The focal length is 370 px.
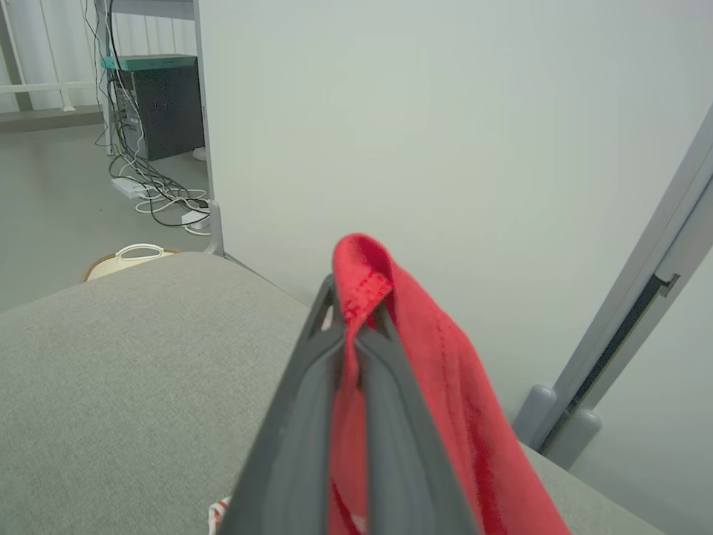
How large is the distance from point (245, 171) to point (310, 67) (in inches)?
13.89

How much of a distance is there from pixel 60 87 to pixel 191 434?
248.5 cm

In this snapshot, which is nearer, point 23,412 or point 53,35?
point 23,412

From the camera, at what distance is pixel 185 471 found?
0.30 m

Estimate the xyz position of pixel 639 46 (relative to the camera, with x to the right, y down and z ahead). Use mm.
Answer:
(311, -243, 385)

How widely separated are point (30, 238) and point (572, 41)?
1684 millimetres

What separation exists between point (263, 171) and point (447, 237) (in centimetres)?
50.6

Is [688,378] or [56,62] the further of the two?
[56,62]

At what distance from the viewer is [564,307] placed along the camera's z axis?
54.2 centimetres

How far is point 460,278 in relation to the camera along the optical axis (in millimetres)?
639

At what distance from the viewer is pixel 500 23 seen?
46.3 centimetres

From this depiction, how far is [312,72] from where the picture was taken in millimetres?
691

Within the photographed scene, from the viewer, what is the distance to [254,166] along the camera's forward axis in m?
0.91

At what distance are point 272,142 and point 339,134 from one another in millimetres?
215

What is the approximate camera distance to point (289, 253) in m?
0.94

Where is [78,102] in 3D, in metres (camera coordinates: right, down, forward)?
(-1.625, -0.962, 2.041)

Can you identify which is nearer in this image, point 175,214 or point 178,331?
point 178,331

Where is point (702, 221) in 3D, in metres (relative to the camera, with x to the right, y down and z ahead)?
(0.399, -0.054, 0.408)

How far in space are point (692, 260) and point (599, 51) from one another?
0.27 m

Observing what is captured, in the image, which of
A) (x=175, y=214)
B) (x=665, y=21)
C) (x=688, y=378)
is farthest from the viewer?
(x=175, y=214)

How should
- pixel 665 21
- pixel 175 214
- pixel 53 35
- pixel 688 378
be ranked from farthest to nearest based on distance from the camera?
pixel 53 35
pixel 175 214
pixel 688 378
pixel 665 21

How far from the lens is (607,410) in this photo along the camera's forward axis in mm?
556

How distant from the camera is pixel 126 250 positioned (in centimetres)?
103.3
